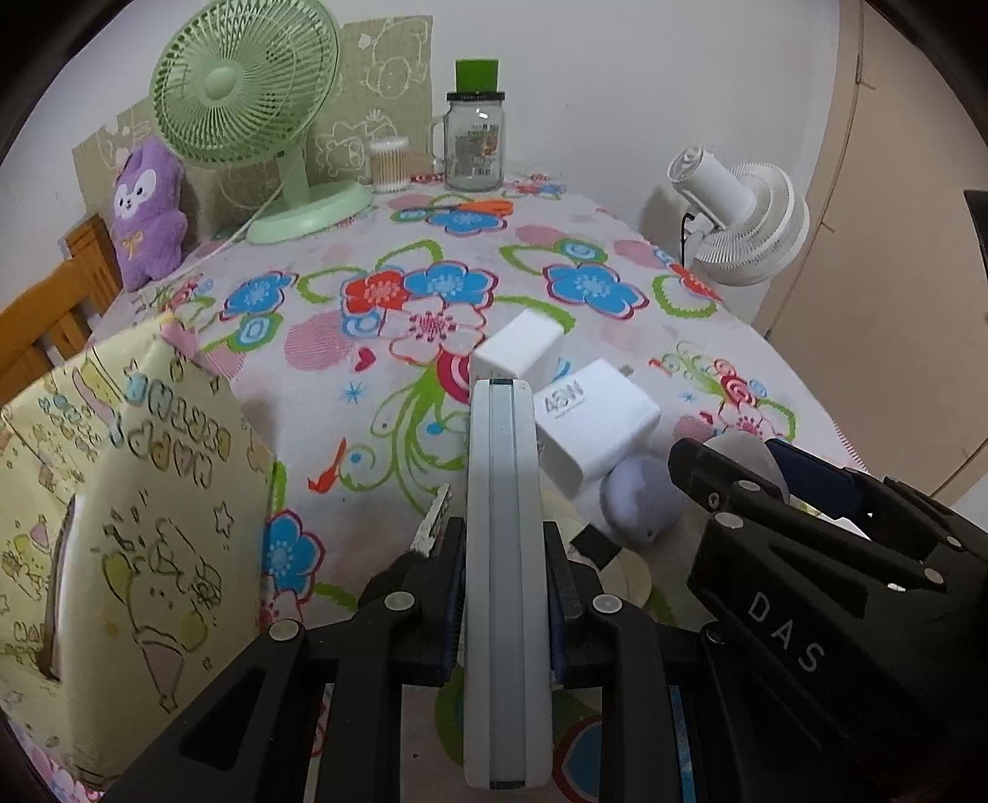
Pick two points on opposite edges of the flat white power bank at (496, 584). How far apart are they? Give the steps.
Actual size ≈ 1.9 cm
Edge pixels: (465, 584), (547, 584)
Size in the image = 547 - 465 = 82 px
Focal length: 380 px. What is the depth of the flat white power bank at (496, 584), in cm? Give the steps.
Distance = focal length · actual size / size in the image = 380 · 1.9 / 82 = 8.8 cm
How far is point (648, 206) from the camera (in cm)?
66.5
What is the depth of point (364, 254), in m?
0.31
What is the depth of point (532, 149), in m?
0.51
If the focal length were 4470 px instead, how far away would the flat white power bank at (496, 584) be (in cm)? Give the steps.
Distance = focal length · actual size / size in the image = 4470 · 1.9 / 82 = 103.6 cm
